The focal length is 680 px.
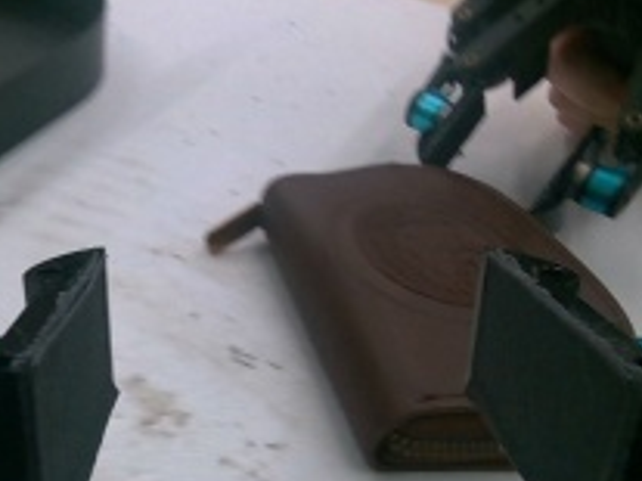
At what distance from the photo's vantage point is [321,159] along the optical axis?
0.291 meters

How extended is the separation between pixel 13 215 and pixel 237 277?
0.079m

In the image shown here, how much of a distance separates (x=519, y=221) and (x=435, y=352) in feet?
0.249

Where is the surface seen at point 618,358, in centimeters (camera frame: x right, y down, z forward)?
(3.3, 1.3, 7.8)

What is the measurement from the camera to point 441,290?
19.0 cm

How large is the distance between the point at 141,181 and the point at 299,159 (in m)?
0.070

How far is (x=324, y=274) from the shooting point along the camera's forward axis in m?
0.192

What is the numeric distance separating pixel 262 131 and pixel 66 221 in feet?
0.351

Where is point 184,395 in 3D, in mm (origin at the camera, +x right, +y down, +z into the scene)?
(-37, 42, 176)

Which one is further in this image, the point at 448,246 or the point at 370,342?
the point at 448,246

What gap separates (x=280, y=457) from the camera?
16.8 centimetres

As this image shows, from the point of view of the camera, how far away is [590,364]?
0.268 ft

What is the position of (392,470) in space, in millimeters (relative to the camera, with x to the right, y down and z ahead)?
(18, 59, 173)

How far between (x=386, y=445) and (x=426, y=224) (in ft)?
0.253

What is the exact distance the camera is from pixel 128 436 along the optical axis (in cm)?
16.1

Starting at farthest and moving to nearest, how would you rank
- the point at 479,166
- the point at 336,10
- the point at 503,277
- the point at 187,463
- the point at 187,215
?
1. the point at 336,10
2. the point at 479,166
3. the point at 187,215
4. the point at 187,463
5. the point at 503,277

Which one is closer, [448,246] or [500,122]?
[448,246]

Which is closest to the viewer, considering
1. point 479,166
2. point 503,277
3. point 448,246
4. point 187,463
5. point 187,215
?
point 503,277

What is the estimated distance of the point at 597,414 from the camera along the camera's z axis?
0.263ft

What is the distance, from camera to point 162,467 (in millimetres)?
157

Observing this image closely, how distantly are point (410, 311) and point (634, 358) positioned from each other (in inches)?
4.03

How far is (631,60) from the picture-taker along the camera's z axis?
0.283 metres
